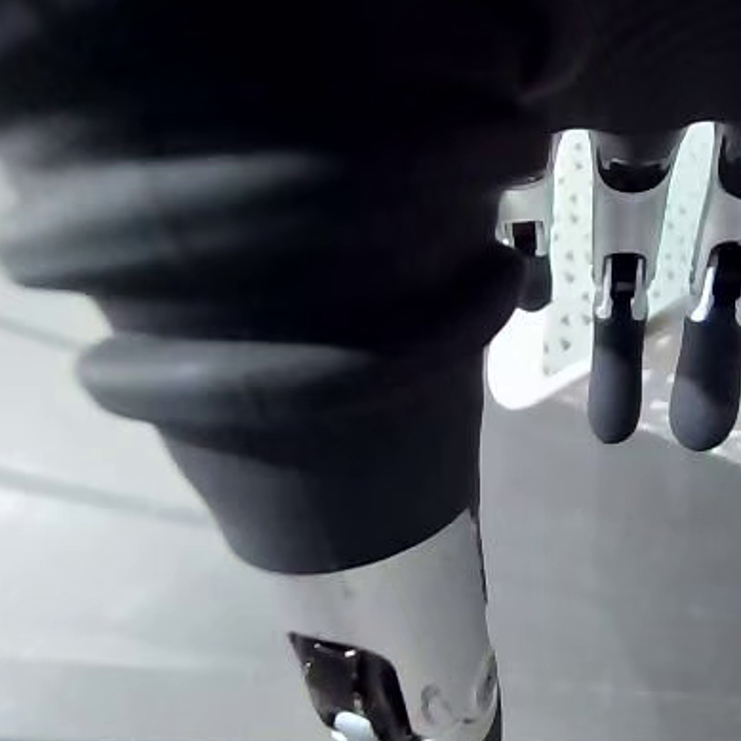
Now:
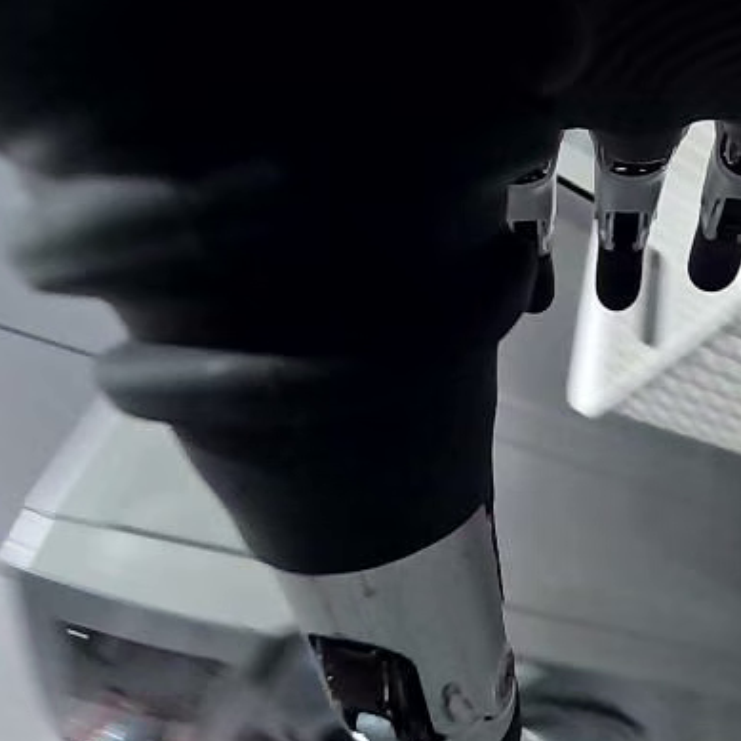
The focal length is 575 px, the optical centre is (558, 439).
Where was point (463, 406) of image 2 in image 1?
on the gripper
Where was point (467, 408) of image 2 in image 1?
on the gripper
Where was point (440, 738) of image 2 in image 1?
on the gripper
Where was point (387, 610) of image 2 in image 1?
on the gripper
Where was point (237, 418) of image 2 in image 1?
on the gripper
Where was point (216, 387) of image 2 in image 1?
on the gripper
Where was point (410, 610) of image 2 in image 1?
on the gripper
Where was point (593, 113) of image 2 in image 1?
on the gripper
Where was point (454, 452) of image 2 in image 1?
on the gripper
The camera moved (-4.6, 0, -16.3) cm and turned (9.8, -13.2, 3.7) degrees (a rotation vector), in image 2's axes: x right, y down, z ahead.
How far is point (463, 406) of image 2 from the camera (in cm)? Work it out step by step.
Match in image 1: it moves with the camera, so can't triangulate
Depth by eye ≈ 6.3 cm
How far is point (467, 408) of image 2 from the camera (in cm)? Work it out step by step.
Match in image 1: it moves with the camera, so can't triangulate
Depth by eye ≈ 6.3 cm
